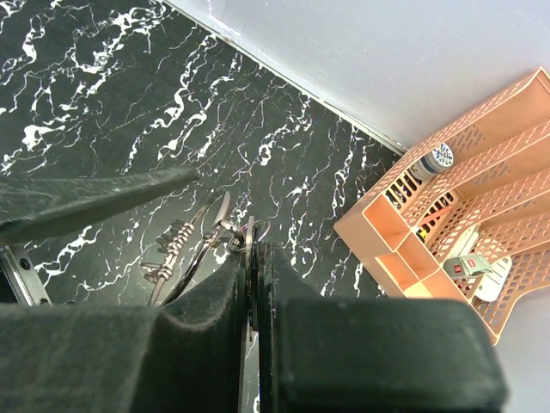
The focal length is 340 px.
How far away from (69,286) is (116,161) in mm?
186

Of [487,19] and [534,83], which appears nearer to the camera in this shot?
[487,19]

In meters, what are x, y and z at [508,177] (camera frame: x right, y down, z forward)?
(0.455, -0.063, 0.654)

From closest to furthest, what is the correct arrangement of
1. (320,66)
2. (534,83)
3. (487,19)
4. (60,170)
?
(60,170)
(487,19)
(534,83)
(320,66)

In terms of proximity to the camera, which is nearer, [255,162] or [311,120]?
[255,162]

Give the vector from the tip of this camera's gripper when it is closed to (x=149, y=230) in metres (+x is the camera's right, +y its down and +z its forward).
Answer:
(-0.176, 0.013, 0.341)

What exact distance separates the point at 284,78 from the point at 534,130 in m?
0.454

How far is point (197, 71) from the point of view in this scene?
0.604 m

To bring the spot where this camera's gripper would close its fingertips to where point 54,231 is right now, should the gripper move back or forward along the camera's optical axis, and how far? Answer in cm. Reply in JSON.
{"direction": "back", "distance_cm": 1.8}

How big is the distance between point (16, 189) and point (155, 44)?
22.40 inches

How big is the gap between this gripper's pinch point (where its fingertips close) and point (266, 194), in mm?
437

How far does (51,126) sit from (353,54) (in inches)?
20.31

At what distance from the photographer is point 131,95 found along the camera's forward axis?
54.1cm

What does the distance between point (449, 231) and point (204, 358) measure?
70.7 centimetres

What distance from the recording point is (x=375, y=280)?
0.617m

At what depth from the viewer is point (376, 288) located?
2.014 feet

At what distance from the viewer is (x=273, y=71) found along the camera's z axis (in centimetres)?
67.4

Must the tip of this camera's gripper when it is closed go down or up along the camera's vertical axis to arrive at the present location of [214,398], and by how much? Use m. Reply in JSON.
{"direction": "down", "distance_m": 0.019}

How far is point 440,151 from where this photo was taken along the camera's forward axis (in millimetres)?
683

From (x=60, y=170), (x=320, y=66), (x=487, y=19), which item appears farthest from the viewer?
(x=320, y=66)

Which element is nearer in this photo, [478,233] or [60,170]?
[60,170]

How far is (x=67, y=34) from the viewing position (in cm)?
52.9

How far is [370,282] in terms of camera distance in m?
0.613

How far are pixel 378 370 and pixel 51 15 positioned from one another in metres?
0.695

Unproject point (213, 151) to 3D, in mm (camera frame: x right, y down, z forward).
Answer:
(-104, -97, 569)

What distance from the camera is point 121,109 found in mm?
528

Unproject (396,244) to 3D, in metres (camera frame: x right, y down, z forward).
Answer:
(0.199, 0.058, 0.555)
